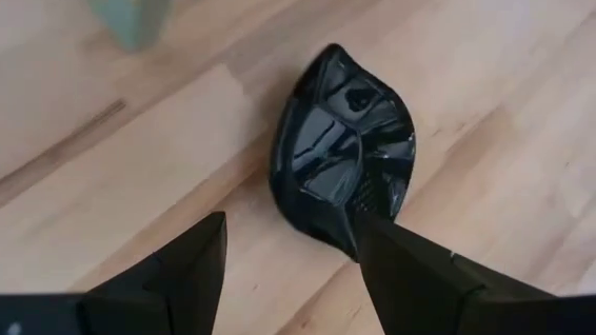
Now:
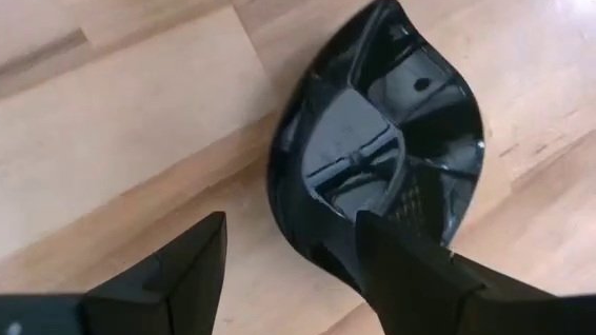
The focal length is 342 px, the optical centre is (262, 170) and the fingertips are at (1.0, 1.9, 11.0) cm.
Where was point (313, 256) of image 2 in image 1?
[309, 230]
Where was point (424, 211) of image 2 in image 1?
[375, 193]
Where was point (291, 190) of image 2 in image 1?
[286, 189]
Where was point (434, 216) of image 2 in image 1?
[382, 196]
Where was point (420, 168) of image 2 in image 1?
[371, 159]
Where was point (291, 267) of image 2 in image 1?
[292, 242]
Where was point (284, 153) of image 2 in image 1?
[279, 159]
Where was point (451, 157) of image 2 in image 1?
[390, 150]
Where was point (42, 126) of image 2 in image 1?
[105, 171]
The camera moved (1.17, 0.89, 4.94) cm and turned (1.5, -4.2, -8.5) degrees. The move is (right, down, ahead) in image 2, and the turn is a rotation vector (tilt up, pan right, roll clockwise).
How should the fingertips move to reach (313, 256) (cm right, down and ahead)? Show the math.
Same point in image 1: (309, 230)
Lens distortion: small, but the point shifts too little to triangulate reliably
Depth by eye ≈ 12.1 cm
Right of the camera = (x - centre x) * depth / focal length = (313 - 262) * 12.1 / 342 = 1.8 cm
Down from the camera = (y - centre y) * depth / focal length = (256 - 170) * 12.1 / 342 = 3.0 cm
From the fingertips = (right, down, depth) - fingertips = (1.8, 3.0, 12.1) - (1.0, 1.9, 11.0) = (0.8, 1.1, 1.1) cm
Between the fingers? maybe
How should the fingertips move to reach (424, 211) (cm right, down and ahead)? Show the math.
Same point in image 1: (375, 193)
Lens distortion: small, but the point shifts too little to triangulate reliably
Depth by eye ≈ 12.3 cm
Right of the camera = (x - centre x) * depth / focal length = (424 - 262) * 12.3 / 342 = 5.8 cm
Down from the camera = (y - centre y) * depth / focal length = (211 - 170) * 12.3 / 342 = 1.5 cm
From the fingertips = (right, down, depth) - fingertips = (5.8, 1.5, 12.3) - (1.0, 1.9, 11.0) = (4.8, -0.4, 1.3) cm
Between the fingers? maybe
